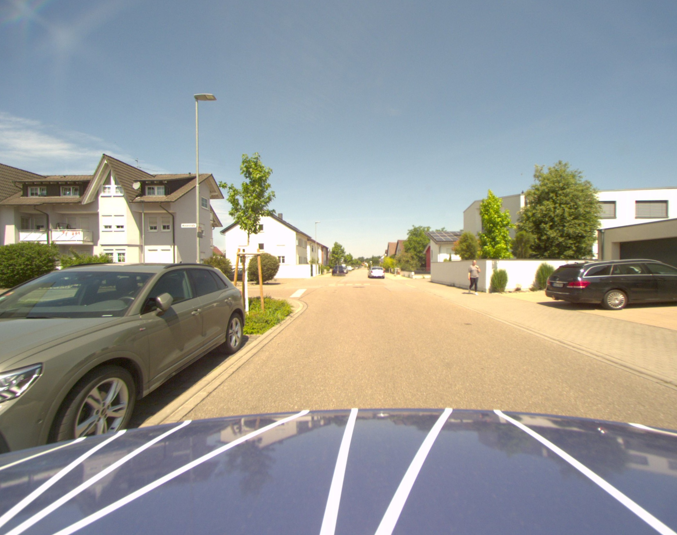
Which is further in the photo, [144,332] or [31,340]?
[144,332]

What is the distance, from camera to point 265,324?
717 cm

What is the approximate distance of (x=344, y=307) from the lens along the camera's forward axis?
11.0 meters

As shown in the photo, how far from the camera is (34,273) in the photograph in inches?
861

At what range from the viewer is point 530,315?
831 cm

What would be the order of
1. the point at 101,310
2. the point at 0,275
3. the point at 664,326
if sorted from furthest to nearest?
the point at 0,275 → the point at 664,326 → the point at 101,310

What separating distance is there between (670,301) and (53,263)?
35536mm

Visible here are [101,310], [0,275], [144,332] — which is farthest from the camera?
[0,275]

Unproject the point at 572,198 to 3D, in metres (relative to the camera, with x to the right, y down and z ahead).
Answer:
(12.45, -3.65, 14.01)

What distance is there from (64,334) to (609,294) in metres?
11.8

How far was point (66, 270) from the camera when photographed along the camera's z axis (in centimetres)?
2134

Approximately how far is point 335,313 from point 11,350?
305 inches

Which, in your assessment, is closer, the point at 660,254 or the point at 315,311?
the point at 315,311

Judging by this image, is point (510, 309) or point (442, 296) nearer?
point (510, 309)

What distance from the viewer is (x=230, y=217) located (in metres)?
7.15

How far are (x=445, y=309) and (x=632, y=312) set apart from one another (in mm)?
5447

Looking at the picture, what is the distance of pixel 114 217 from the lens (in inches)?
961

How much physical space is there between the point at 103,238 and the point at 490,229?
29.4 metres

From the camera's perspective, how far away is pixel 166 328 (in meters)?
3.29

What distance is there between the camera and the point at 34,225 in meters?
25.9

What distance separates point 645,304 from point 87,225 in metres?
36.0

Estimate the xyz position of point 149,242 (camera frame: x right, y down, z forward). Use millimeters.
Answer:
(-16268, -2158, 25183)

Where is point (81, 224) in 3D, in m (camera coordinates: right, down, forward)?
(-22.24, -3.69, 25.69)
